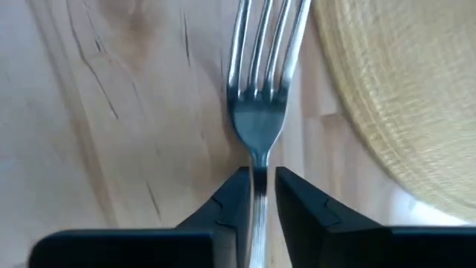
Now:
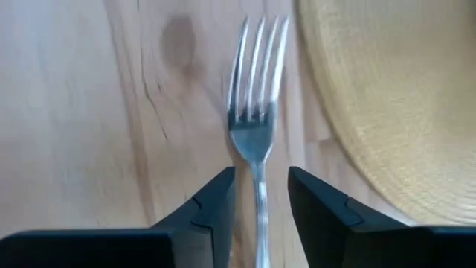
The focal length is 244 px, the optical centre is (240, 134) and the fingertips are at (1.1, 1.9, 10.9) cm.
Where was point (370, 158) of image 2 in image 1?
[388, 138]
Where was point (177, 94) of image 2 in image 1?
[124, 55]
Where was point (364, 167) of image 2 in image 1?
[379, 149]
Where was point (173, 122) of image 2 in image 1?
[123, 93]
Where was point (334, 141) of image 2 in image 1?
[342, 115]
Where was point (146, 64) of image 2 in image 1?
[73, 10]
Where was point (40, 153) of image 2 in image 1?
out of view
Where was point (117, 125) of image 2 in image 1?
[47, 97]
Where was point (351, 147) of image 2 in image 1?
[364, 123]
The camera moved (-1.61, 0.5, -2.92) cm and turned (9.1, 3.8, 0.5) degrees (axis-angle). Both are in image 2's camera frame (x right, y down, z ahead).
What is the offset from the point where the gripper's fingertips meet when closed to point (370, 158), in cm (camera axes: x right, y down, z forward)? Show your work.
In image 1: (388, 138)
Lens distortion: small
Without the rotation = (388, 138) rotated by (-9.1, -3.8, -0.5) degrees = (369, 175)
Disparity in y = 175 - 158 = 17 px
Pixels from centre = 175 - 134 = 41 px
Depth = (focal length × move down - pixels from centre × move ahead) / disparity = (244 × 0.5 - 41 × (-2.92)) / 17 = (122 - (-119.72)) / 17 = 241.72 / 17 = 14.2 cm
Right of the camera = (x - centre x) × depth / focal length = (370 - 240) × 14.2 / 244 = 7.6 cm
Down from the camera = (y - centre y) × depth / focal length = (158 - 134) × 14.2 / 244 = 1.4 cm
Offset = (right, down, depth) - fingertips = (7.6, 1.4, 14.2) - (1.1, 1.9, 10.9) = (6.5, -0.5, 3.3) cm
Between the fingers? no
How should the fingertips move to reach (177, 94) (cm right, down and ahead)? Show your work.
In image 1: (124, 55)
Lens distortion: small
Without the rotation = (124, 55) rotated by (-9.1, -3.8, -0.5) degrees = (108, 95)
Disparity in x = 108 - 177 = -69 px
Pixels from centre = 108 - 240 = -132 px
Depth = (focal length × move right - pixels from centre × move ahead) / disparity = (244 × (-1.61) - (-132) × (-2.92)) / (-69) = (-392.84 - 385.44) / (-69) = -778.28 / (-69) = 11.3 cm
Right of the camera = (x - centre x) × depth / focal length = (177 - 240) × 11.3 / 244 = -2.9 cm
Down from the camera = (y - centre y) × depth / focal length = (94 - 134) × 11.3 / 244 = -1.9 cm
Offset = (right, down, depth) - fingertips = (-2.9, -1.9, 11.3) - (1.1, 1.9, 10.9) = (-4.0, -3.8, 0.4) cm
Between the fingers? no
